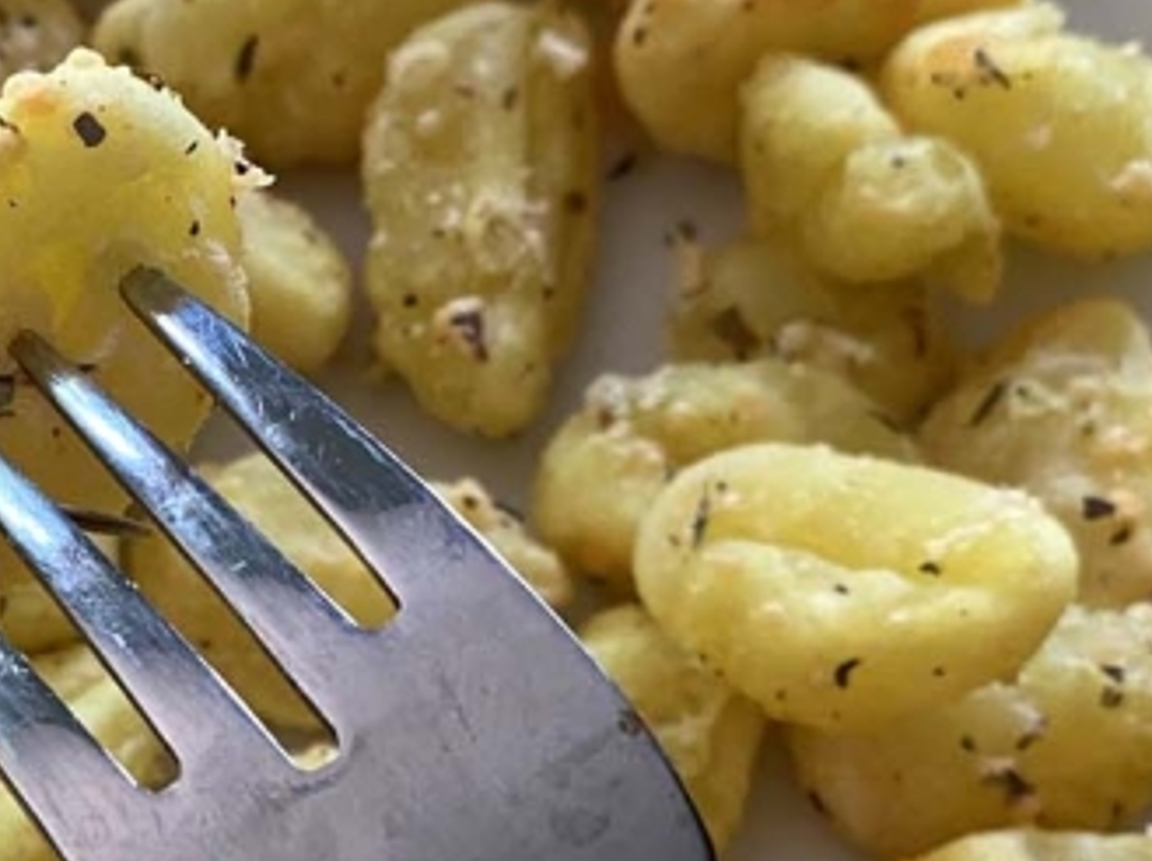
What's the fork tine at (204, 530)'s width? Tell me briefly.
The span of the fork tine at (204, 530) from edge to edge is 0.4 centimetres.

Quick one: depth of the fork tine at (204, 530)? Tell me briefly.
From the lens, the fork tine at (204, 530) is about 23.6 centimetres away.

